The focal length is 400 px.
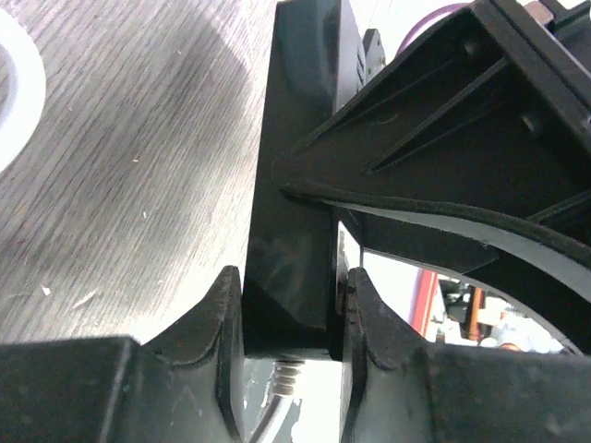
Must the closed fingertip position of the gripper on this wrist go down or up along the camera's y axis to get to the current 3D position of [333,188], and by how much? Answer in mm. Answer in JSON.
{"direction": "up", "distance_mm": 29}

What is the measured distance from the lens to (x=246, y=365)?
253 millimetres

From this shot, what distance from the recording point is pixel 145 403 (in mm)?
49

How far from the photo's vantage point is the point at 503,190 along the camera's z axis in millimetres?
101

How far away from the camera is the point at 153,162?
0.577ft

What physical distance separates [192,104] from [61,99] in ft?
0.215

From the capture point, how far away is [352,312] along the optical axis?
0.324 ft

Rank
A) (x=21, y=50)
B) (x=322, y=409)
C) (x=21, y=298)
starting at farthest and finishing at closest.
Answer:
1. (x=322, y=409)
2. (x=21, y=298)
3. (x=21, y=50)

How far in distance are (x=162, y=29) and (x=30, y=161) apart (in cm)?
8.3

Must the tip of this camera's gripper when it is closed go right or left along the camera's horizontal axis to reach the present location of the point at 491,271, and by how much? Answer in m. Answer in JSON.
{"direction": "right", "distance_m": 0.077}

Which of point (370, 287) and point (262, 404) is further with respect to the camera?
point (262, 404)

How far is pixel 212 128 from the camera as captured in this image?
208mm

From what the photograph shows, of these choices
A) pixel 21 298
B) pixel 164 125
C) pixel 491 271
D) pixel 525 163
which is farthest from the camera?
pixel 164 125

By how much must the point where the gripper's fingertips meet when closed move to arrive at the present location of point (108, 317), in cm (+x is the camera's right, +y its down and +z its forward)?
(-7.5, 2.0, 1.2)

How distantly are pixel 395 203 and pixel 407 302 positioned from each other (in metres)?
0.581

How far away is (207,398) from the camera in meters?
0.076

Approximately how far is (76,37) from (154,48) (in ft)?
0.119

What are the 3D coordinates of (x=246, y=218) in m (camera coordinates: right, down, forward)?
(-0.030, -0.002, 0.240)

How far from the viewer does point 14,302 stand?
13.0cm

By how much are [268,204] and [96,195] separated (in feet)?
0.226

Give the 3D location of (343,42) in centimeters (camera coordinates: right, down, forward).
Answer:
(1.9, -7.0, 15.5)

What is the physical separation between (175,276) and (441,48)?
14.8 centimetres

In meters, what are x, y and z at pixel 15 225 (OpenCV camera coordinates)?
(-0.090, 0.001, 0.128)

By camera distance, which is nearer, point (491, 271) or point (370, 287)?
point (370, 287)

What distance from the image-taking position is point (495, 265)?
15.2cm

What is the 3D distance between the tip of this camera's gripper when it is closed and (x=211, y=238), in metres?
0.078

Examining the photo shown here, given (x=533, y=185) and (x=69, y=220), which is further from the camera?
(x=69, y=220)
